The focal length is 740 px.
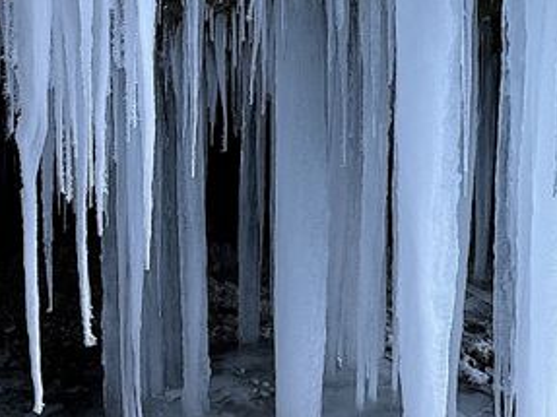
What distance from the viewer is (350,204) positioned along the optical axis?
5734 mm

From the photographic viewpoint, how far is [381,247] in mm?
5002

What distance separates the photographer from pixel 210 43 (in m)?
5.91

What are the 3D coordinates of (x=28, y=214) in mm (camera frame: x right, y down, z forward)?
(-911, 22, 2600)

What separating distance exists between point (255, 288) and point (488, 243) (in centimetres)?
327

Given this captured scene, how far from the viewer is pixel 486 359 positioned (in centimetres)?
690

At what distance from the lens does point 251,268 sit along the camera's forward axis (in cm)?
767

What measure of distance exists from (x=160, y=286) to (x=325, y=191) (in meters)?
2.02

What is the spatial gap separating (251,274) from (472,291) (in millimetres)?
2640

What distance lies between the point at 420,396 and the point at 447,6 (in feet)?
5.51

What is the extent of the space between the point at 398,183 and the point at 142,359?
11.2 ft

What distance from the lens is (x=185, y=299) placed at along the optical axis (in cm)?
553

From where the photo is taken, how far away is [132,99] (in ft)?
9.59

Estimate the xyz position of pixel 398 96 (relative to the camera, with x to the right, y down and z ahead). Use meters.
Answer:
(0.51, -0.50, 3.37)

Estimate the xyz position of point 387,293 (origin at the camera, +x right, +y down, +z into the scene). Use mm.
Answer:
(952, 779, 6933)

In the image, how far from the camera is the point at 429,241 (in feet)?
10.8

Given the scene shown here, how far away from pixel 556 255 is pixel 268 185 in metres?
5.46

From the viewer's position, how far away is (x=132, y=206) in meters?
3.95

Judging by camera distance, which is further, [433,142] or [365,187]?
[365,187]
